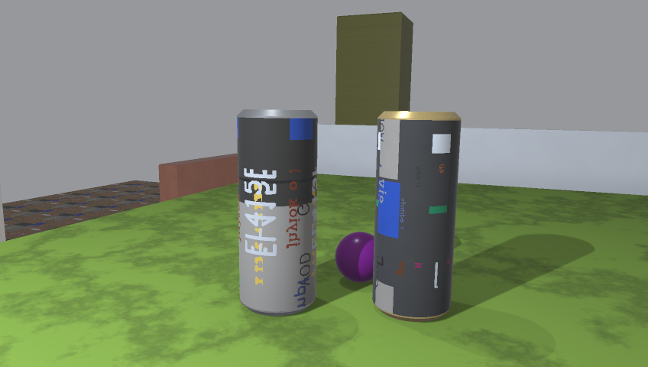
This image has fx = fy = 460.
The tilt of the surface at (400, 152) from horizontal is 90°.
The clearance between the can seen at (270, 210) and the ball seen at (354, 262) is 0.03 metres.
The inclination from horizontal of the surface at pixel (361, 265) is 88°.
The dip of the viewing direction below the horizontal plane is 9°.
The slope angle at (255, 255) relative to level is 90°.
